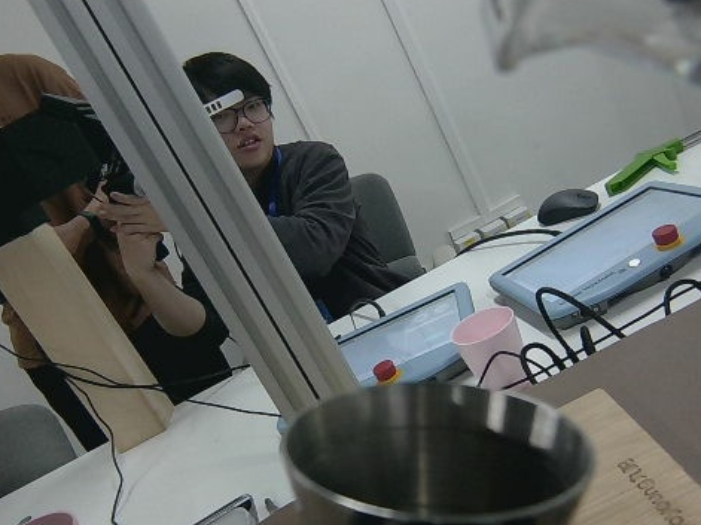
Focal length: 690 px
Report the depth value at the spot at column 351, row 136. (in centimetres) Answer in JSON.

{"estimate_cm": 239.4}

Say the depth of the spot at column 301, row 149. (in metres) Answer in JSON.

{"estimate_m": 1.420}

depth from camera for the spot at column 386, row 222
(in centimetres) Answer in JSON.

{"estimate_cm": 175.6}

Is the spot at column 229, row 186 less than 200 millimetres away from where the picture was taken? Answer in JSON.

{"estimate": false}

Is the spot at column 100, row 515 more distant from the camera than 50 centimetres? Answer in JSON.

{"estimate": true}

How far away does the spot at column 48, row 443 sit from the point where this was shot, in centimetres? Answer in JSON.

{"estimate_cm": 129.6}

